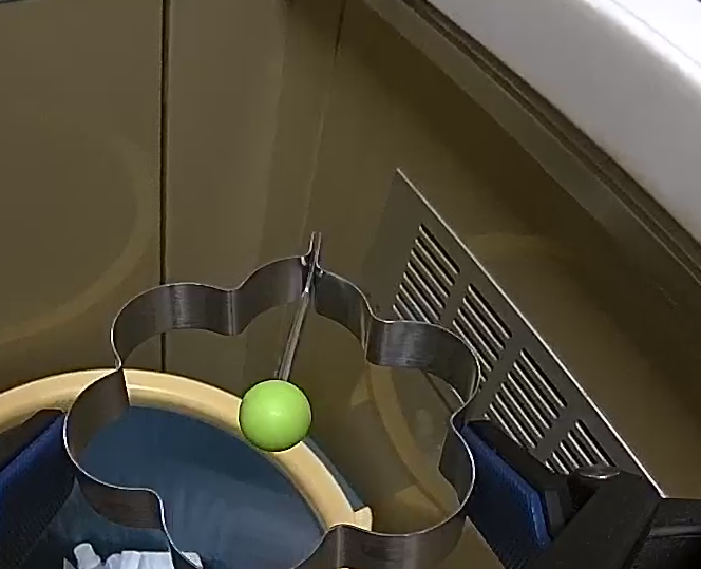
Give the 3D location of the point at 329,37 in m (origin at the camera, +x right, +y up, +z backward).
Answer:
(-0.009, 0.121, -0.373)

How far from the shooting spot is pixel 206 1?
368 mm

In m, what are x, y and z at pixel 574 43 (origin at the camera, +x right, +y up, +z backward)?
(0.067, 0.069, -0.217)

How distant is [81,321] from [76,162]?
0.13 m

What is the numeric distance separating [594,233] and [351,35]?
0.525 feet

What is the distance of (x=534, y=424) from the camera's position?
12.79 inches

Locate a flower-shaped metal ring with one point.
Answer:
(401, 352)

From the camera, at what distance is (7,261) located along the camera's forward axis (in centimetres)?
41.6

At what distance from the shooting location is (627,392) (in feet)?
0.89

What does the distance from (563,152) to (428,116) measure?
0.08 m

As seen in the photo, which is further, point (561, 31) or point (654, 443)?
point (654, 443)

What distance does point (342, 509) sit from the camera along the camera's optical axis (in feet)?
1.52

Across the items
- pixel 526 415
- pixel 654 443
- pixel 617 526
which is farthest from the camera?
pixel 526 415

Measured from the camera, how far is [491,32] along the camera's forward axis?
24.6cm

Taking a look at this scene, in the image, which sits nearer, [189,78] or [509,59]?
[509,59]

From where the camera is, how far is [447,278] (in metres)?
0.35

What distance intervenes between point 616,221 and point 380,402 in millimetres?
229

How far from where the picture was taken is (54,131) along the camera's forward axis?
1.221ft
